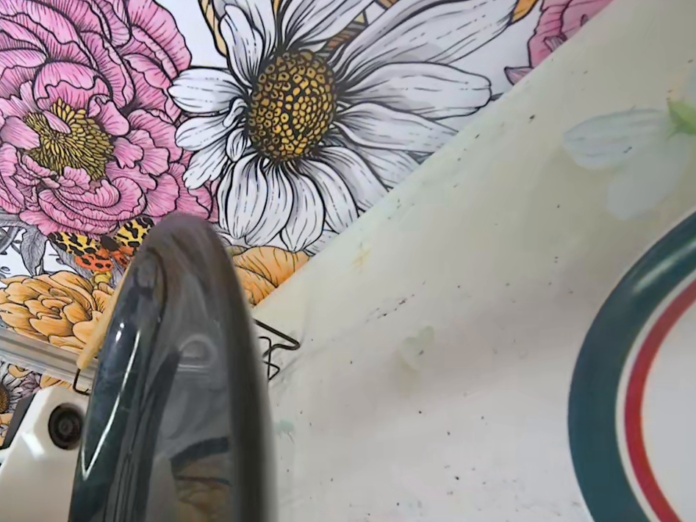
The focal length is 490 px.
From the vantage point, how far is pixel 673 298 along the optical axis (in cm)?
25.7

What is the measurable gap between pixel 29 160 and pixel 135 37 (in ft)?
0.643

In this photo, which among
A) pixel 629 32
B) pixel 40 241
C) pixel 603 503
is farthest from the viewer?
pixel 40 241

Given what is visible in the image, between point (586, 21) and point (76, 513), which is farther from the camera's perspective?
point (586, 21)

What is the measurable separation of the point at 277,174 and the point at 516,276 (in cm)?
24.6

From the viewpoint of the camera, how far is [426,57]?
1.442ft

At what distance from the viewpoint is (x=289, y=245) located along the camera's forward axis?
598 mm

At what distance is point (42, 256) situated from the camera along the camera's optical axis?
23.67 inches

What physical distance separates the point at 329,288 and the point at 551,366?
262 millimetres

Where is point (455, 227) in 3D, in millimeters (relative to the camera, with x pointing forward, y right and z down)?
(433, 75, -21)

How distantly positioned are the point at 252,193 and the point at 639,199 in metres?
0.323

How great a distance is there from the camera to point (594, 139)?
14.56 inches

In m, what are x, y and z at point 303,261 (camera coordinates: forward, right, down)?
(0.623, -0.059, 0.002)

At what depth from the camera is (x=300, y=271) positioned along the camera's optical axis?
2.004 feet

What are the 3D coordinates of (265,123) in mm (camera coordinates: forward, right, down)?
(470, -79, -116)

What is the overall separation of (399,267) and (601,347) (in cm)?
21.6

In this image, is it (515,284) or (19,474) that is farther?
(515,284)

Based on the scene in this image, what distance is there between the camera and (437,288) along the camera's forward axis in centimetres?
42.0

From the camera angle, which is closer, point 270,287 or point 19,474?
point 19,474

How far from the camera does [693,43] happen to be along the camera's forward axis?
35.0cm

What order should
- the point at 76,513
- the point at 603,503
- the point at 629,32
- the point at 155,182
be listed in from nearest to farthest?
the point at 76,513 < the point at 603,503 < the point at 629,32 < the point at 155,182

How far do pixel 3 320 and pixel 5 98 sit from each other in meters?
0.462

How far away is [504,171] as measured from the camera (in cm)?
41.6
